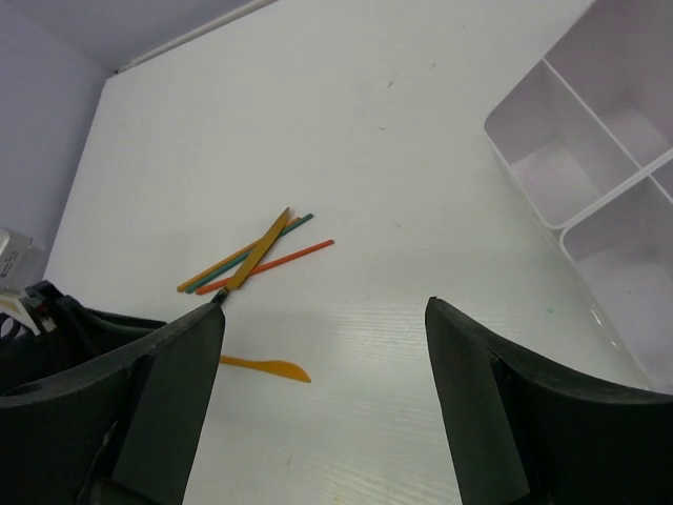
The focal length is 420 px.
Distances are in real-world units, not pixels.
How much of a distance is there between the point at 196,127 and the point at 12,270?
1.176 ft

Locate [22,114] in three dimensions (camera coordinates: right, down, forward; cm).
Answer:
(-54.6, -24.4, 70.9)

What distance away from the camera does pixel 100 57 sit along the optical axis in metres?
0.801

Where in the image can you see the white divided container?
(599, 112)

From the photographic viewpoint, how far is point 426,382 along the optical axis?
1.031ft

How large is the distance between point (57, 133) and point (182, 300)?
50.2 cm

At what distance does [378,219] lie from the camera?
378 mm

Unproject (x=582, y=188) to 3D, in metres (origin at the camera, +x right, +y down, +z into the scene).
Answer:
(0.172, -0.047, 0.292)

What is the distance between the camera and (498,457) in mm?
83

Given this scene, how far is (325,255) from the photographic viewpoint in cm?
39.8

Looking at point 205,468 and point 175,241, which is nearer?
point 205,468

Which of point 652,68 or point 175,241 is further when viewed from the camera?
point 175,241

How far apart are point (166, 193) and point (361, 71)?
1.034 ft

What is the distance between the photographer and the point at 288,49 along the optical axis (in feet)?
1.709

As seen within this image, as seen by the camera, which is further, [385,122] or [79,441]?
[385,122]

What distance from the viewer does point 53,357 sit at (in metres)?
0.297

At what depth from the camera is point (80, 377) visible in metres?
0.081

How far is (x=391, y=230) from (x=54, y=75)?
749 millimetres
